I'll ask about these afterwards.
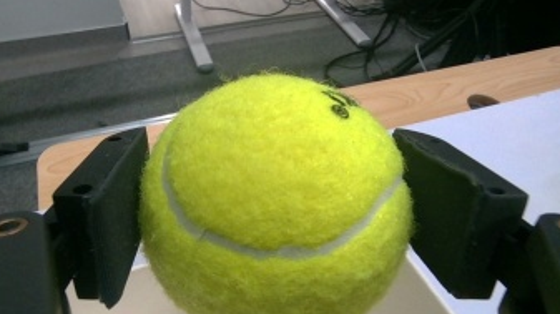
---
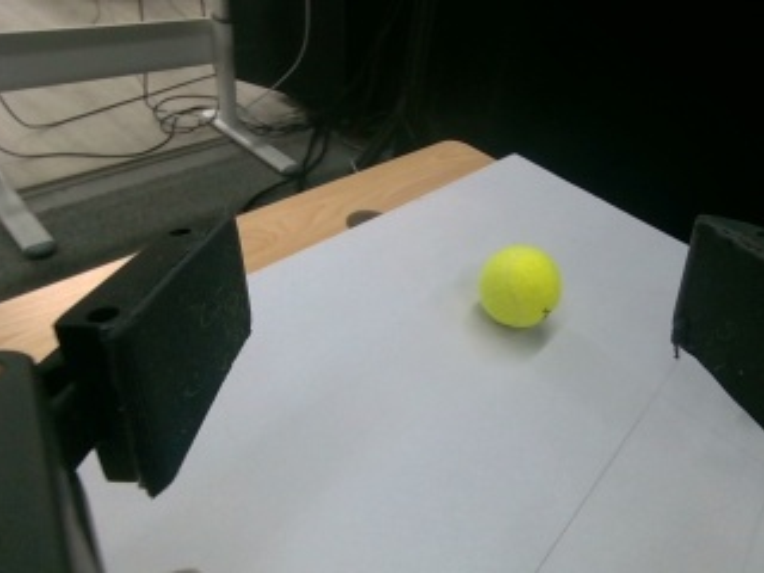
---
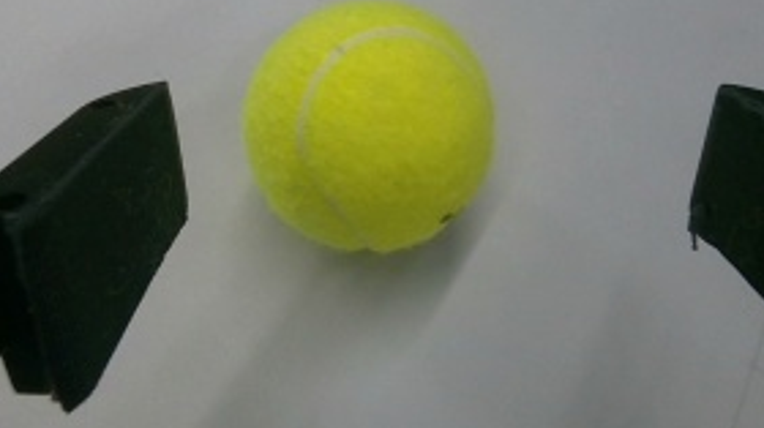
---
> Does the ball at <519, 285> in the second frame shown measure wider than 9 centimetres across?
No
